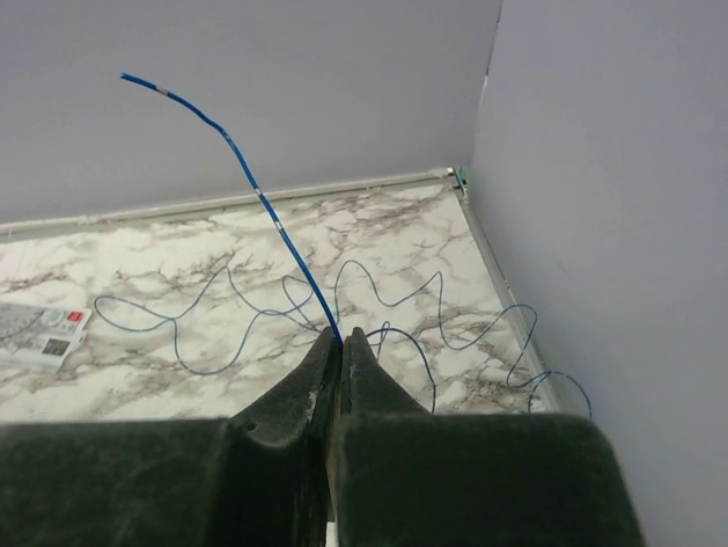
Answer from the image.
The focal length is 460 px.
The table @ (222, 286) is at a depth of 22.0 in.
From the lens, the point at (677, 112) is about 12.0 in away.
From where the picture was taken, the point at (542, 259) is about 20.3 in away.
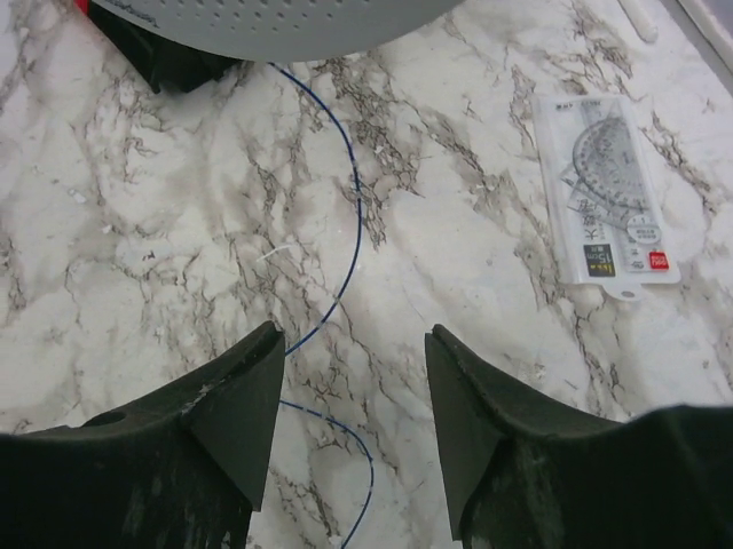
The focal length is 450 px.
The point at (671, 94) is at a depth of 15.1 in.
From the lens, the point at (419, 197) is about 13.7 in away.
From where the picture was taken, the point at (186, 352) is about 12.0 in away.
